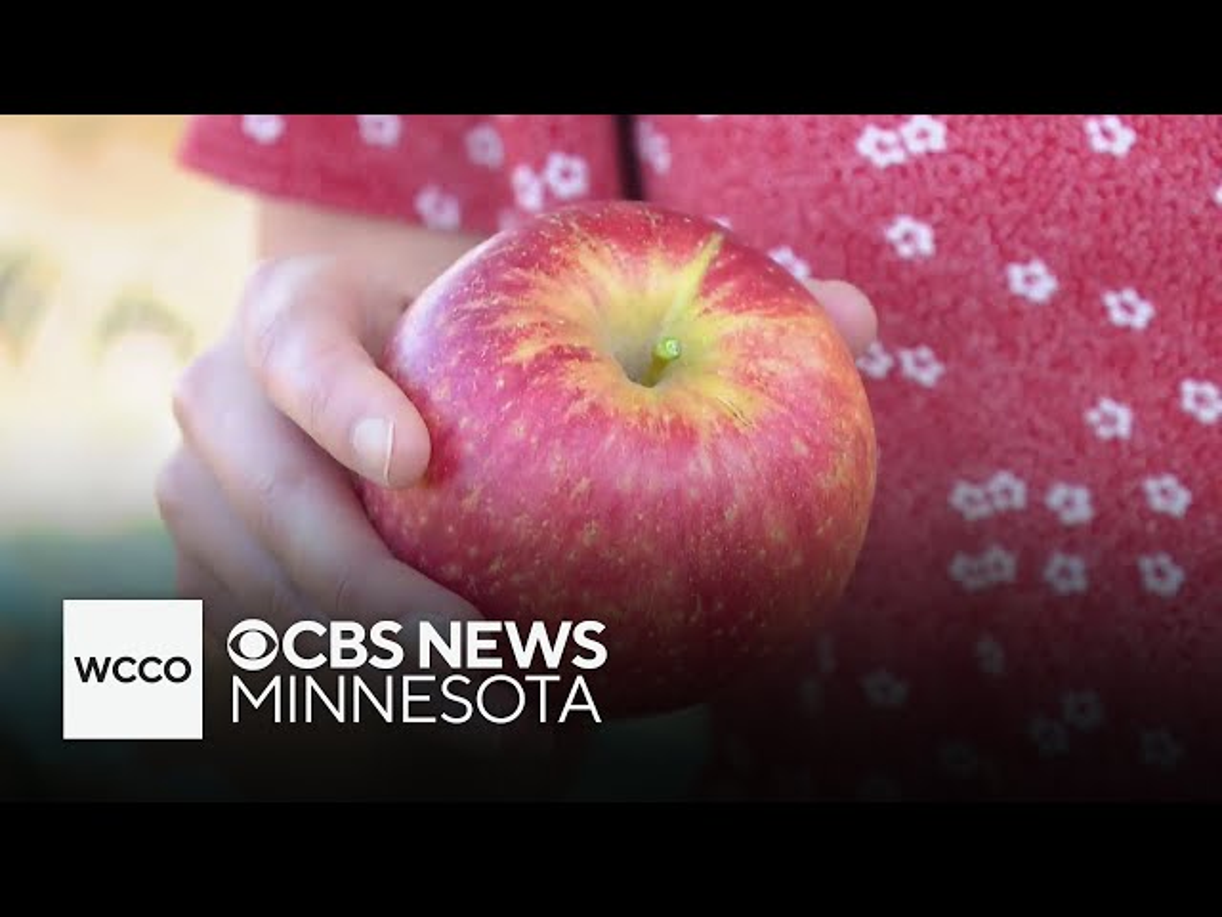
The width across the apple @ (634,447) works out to 84 mm.
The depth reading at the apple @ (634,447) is 339 mm.
